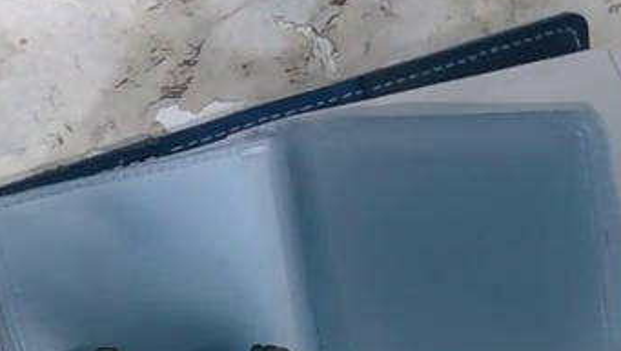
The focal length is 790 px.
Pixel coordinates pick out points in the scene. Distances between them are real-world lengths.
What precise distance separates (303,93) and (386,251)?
1.48 inches

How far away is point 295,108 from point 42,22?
2.09 inches

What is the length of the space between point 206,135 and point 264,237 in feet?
0.076

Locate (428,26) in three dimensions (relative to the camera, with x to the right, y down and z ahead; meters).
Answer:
(0.025, -0.032, 0.180)

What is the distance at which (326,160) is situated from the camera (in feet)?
0.510

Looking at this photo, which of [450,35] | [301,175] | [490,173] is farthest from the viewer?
[450,35]

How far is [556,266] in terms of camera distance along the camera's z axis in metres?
0.131

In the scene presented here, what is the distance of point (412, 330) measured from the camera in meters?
0.150

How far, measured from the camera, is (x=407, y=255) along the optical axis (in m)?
0.148

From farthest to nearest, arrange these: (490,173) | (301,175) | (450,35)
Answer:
(450,35) → (301,175) → (490,173)

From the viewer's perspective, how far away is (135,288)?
0.468 feet

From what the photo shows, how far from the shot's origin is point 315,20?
0.166 m

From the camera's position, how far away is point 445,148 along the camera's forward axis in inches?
5.54

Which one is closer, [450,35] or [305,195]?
[305,195]

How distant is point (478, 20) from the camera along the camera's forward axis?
186 mm

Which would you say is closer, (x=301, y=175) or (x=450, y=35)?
(x=301, y=175)

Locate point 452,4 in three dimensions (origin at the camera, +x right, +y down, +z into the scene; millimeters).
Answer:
(30, -37, 183)

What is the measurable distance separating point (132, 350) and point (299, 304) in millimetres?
36

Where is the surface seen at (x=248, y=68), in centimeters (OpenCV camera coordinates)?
(-1.3, -2.1, 15.9)

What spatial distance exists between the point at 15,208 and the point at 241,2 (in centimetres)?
5.9

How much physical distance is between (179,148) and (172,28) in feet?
0.074

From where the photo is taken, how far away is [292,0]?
6.39 inches

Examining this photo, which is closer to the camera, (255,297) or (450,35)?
(255,297)
